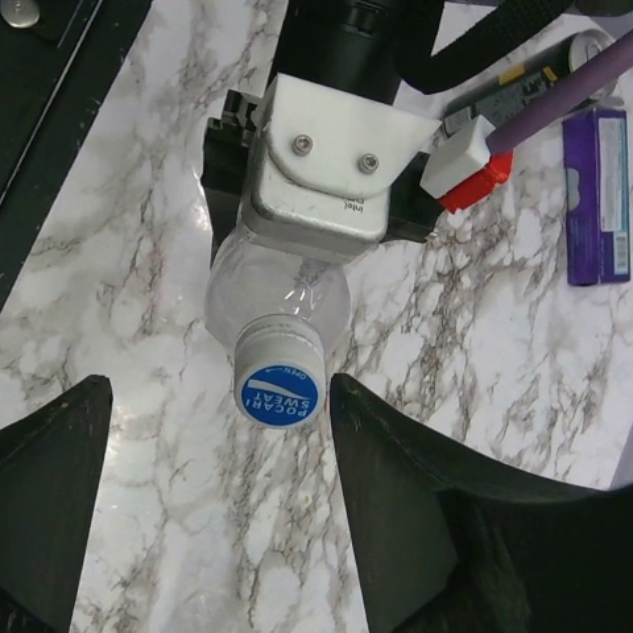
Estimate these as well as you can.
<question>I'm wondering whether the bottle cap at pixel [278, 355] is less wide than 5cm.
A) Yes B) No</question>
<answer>A</answer>
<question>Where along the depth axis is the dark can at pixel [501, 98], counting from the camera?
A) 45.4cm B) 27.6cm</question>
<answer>A</answer>
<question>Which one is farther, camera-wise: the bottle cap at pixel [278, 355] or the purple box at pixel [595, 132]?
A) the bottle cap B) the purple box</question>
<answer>B</answer>
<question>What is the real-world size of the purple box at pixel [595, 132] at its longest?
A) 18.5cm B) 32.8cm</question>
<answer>A</answer>
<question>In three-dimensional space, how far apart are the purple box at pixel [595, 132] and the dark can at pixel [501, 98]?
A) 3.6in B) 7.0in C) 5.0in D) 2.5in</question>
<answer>B</answer>
